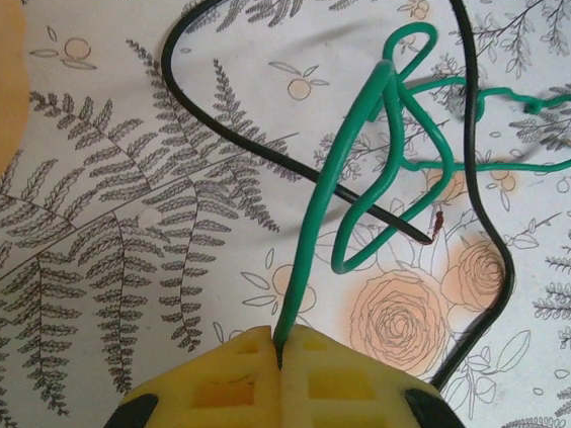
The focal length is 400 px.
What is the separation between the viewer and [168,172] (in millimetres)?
124

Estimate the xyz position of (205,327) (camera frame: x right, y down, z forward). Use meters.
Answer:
(-0.025, 0.035, 0.122)

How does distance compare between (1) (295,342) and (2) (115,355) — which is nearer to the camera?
(1) (295,342)

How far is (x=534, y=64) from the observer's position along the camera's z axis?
0.556ft

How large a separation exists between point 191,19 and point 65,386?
12.0cm

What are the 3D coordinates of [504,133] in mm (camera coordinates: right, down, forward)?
(89, -33, 161)

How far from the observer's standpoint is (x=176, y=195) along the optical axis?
0.12 meters

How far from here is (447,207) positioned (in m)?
0.15

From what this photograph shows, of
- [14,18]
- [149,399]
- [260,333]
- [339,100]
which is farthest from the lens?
[339,100]

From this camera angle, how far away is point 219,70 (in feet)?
0.43

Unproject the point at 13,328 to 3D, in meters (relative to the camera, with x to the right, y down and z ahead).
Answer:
(-0.076, 0.032, 0.108)

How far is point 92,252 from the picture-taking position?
115 mm

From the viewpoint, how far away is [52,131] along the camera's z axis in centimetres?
11.5

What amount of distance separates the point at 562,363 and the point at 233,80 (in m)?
0.17

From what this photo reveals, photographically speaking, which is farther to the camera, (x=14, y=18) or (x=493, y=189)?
(x=493, y=189)

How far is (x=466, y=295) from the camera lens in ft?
0.49

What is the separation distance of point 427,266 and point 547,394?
0.07 metres

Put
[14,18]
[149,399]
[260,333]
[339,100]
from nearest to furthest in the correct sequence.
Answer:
[149,399], [260,333], [14,18], [339,100]

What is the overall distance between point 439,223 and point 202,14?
0.371 ft

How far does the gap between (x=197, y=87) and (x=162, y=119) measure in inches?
0.64

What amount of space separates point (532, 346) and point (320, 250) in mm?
94

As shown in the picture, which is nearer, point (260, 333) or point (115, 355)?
point (260, 333)

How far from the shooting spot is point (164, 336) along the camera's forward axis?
4.67 inches
